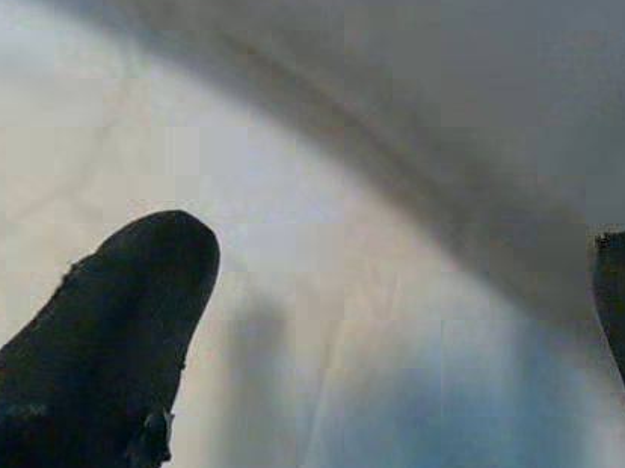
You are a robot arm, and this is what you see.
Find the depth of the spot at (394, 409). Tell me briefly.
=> It's roughly 17.3 cm from the lens.
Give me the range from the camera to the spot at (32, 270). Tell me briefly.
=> The depth is 19.8 cm.
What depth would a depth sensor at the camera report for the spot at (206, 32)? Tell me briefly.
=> Estimated at 22.1 cm.
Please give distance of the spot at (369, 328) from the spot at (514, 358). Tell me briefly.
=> Around 4.2 cm, point to point.
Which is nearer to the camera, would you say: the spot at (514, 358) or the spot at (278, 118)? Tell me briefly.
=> The spot at (514, 358), it seems.
